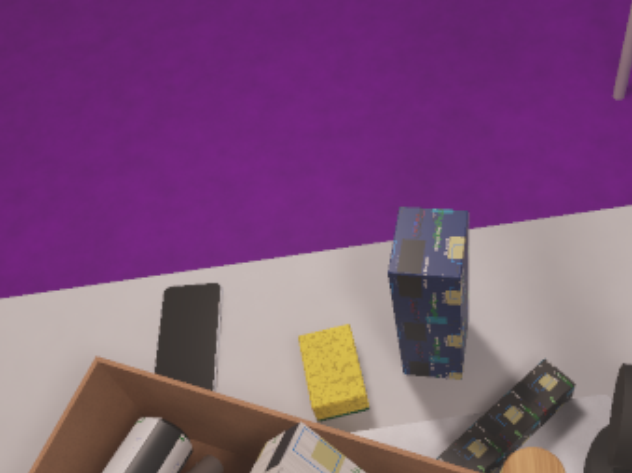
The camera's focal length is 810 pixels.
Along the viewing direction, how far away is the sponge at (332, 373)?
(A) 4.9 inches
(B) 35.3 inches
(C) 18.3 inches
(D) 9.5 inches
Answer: B
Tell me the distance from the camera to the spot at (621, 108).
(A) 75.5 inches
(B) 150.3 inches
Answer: A
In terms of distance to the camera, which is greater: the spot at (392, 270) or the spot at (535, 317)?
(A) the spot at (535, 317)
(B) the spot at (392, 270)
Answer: A
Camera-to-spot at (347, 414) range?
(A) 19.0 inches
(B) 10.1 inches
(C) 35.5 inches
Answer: C
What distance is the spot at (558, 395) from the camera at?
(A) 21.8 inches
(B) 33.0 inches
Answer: B
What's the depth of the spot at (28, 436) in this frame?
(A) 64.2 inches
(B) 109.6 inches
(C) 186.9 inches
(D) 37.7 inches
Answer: D
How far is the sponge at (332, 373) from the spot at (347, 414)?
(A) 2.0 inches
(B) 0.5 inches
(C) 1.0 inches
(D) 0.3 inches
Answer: A
